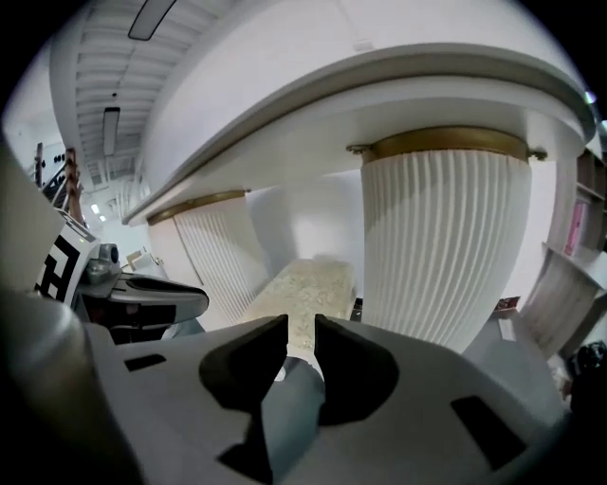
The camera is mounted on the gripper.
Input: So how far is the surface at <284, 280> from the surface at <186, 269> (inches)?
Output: Around 11.9 in, point to point.
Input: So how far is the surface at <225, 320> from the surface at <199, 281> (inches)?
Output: Around 7.5 in, point to point.
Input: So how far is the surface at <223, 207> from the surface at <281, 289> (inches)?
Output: Around 12.1 in, point to point.
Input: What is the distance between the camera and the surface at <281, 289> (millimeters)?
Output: Estimated at 401 mm.
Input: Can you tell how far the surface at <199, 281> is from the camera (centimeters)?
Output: Depth: 38.3 cm.
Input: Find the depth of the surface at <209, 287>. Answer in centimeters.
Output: Maybe 40.6 cm.
